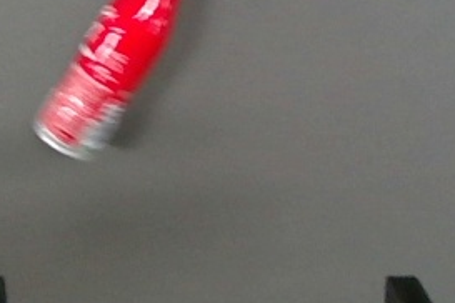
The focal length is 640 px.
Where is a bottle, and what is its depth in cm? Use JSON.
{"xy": [79, 117], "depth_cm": 47.6}
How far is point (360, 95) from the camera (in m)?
0.50
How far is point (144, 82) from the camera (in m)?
0.51
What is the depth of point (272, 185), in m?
0.52
